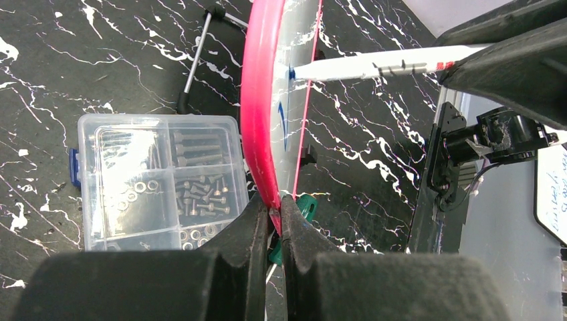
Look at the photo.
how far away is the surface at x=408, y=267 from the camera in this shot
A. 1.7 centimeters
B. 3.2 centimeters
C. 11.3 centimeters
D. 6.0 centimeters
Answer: B.
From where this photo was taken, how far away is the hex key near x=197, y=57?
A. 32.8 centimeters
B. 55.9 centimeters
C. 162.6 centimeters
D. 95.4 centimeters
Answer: A.
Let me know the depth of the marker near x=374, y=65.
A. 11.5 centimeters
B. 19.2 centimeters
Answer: A.
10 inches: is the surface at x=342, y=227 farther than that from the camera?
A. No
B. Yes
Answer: B.
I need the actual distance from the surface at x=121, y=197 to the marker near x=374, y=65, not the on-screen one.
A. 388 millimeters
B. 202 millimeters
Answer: B.
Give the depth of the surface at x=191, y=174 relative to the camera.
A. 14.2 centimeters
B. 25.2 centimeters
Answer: B.
